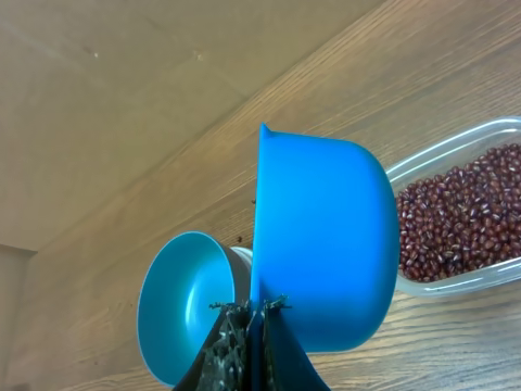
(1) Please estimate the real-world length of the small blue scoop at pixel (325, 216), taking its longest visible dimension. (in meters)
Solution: 0.07
